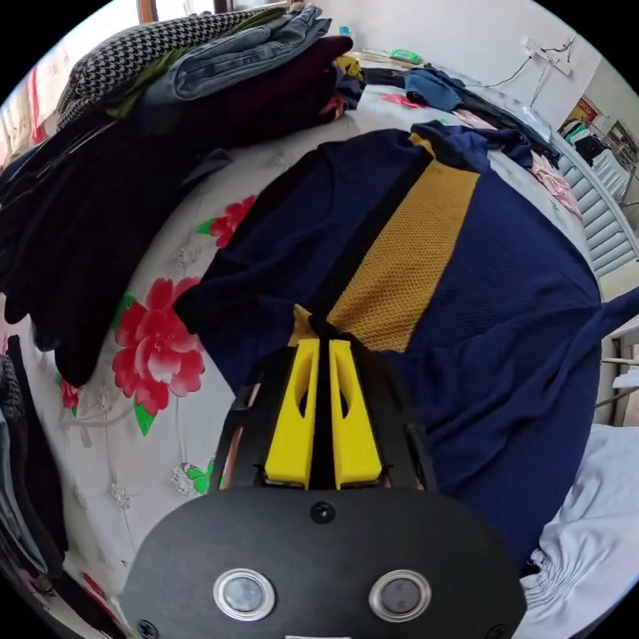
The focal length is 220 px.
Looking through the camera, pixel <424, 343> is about 7.5 inches away.
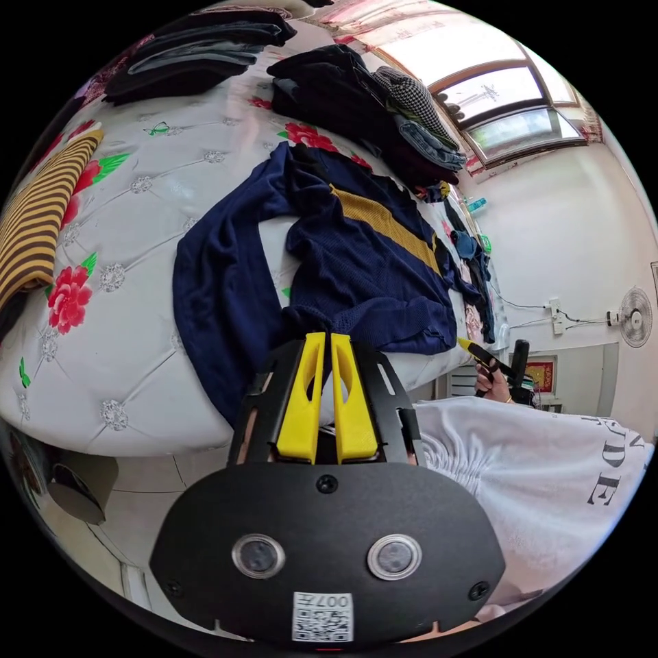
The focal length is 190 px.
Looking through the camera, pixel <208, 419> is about 6.8 inches away.
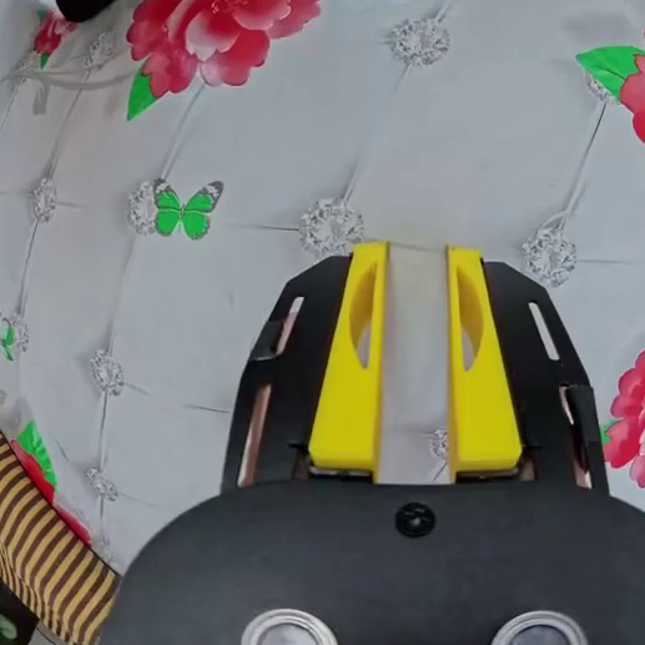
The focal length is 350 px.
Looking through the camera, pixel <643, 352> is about 6.7 inches away.
